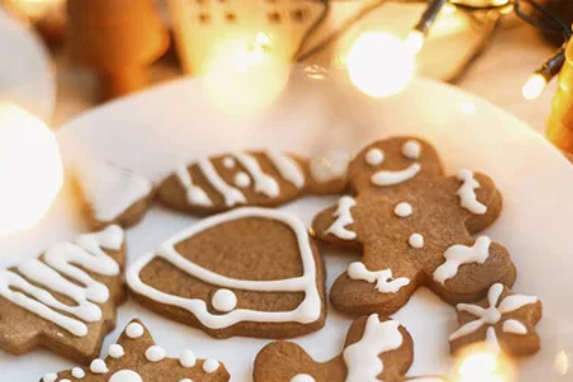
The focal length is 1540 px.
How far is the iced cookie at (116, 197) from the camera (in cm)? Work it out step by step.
Opposite edges: (74, 188), (153, 188)
Actual span ≈ 3.1 cm
Span in the image = 153 − 74 = 79 px
Depth = focal length × actual span ÷ span in the image = 1540 × 3.1 ÷ 79 = 60.4 cm
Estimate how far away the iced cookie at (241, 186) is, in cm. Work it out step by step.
Opposite edges: (155, 191), (310, 173)
Actual span ≈ 6.0 cm
Span in the image = √((310 − 155)² + (191 − 173)²) = 156 px
Depth = focal length × actual span ÷ span in the image = 1540 × 6.0 ÷ 156 = 59.2 cm
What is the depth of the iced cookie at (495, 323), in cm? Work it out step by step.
Opposite edges: (448, 338), (540, 338)
Actual span ≈ 3.1 cm
Span in the image = 540 − 448 = 92 px
Depth = focal length × actual span ÷ span in the image = 1540 × 3.1 ÷ 92 = 51.9 cm
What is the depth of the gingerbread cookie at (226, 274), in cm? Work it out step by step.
Opposite edges: (125, 272), (324, 272)
Actual span ≈ 7.3 cm
Span in the image = 324 − 125 = 199 px
Depth = focal length × actual span ÷ span in the image = 1540 × 7.3 ÷ 199 = 56.5 cm
